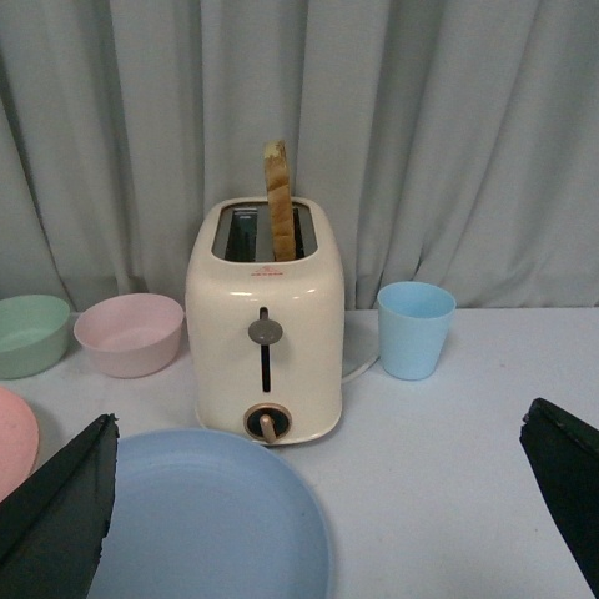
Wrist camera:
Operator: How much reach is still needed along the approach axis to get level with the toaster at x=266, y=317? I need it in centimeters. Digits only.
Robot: 23.0
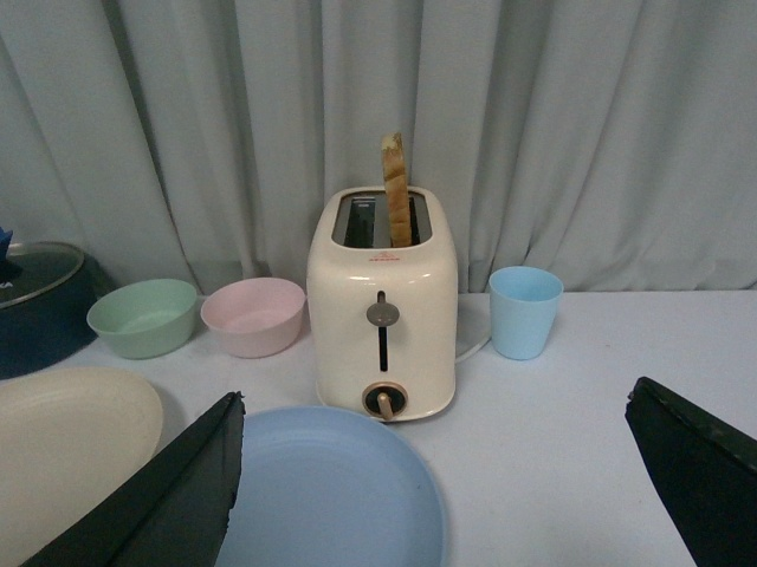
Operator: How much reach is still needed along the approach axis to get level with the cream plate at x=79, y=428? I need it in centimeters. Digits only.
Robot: 23.1
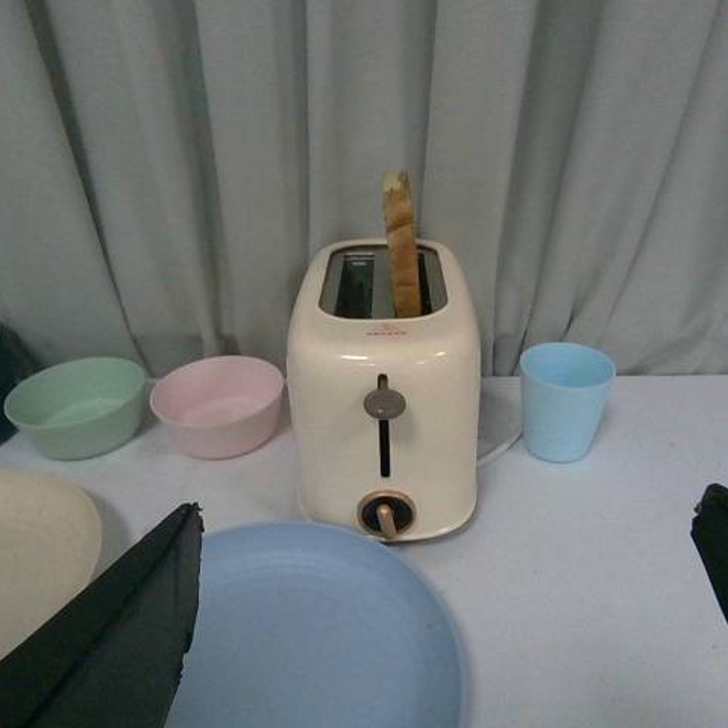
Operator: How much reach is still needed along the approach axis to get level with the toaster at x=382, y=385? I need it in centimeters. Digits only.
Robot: 22.8
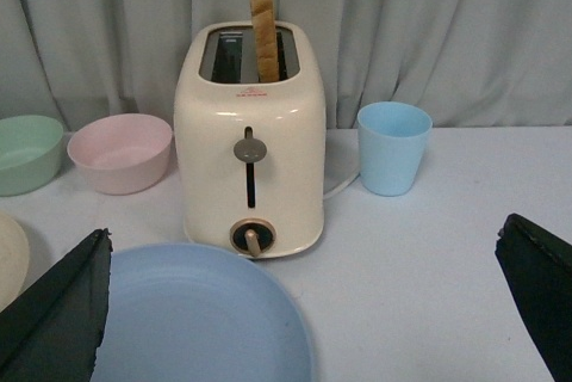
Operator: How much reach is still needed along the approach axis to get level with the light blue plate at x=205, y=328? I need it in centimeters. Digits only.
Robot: 16.6
